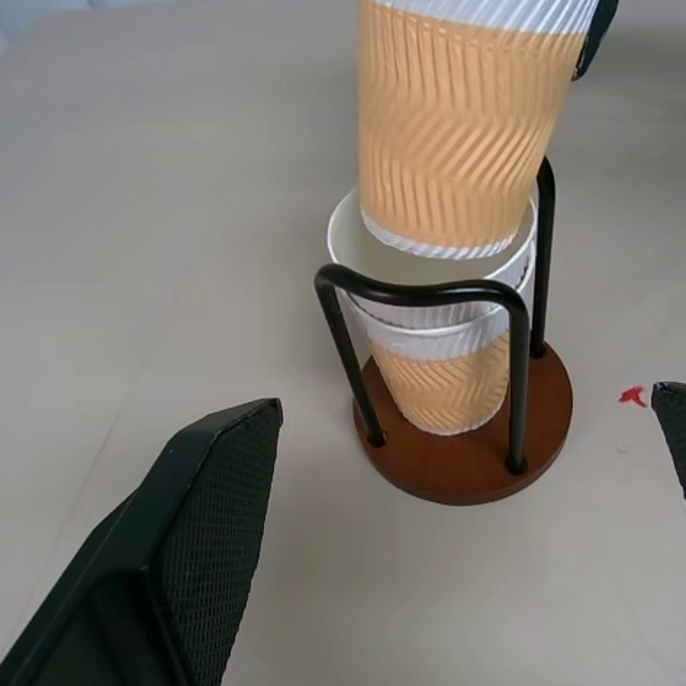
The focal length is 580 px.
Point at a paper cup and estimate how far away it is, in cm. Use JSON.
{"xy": [464, 68], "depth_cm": 13.3}
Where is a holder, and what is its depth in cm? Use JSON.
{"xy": [461, 469], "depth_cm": 24.6}
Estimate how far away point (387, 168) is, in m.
0.160
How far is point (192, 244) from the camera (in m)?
0.367
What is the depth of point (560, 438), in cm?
24.9
